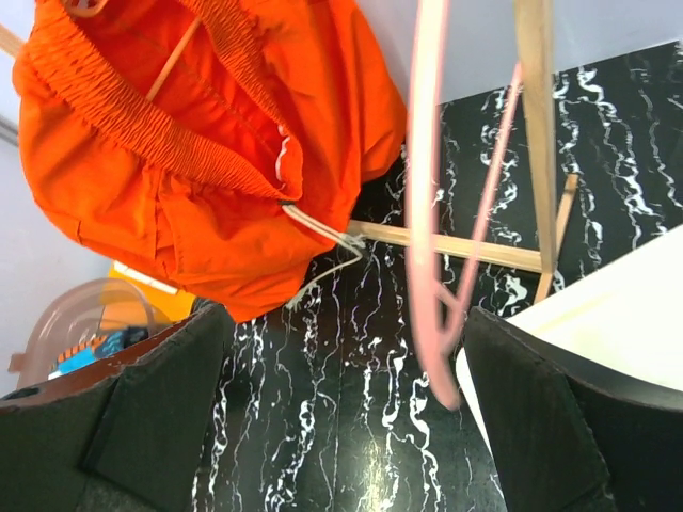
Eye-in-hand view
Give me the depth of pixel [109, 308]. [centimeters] Estimated at 84.8 centimeters.
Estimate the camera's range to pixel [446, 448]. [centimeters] Close to 52.2 centimeters.
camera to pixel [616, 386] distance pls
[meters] Estimated at 0.076 meters.
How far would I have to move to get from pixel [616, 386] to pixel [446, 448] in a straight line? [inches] Roughly 19.7 inches in a straight line.
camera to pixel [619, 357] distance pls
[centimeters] Roughly 27.6 centimeters from the viewpoint.
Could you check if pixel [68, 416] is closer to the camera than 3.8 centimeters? no
